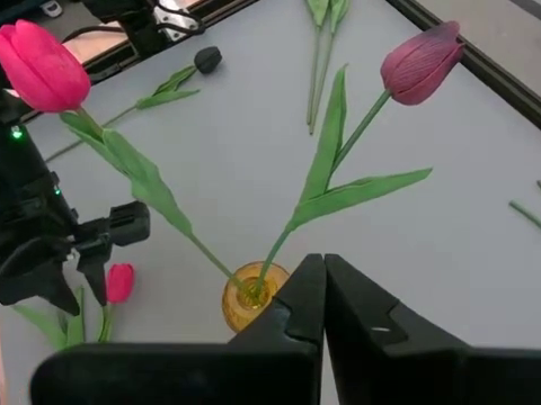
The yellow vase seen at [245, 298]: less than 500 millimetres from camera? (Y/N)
Y.

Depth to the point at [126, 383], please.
Around 3.6 centimetres.

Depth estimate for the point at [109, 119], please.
Around 59.0 centimetres.

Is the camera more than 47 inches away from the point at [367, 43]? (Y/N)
N.

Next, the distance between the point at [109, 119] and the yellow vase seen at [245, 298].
Around 41.4 centimetres.

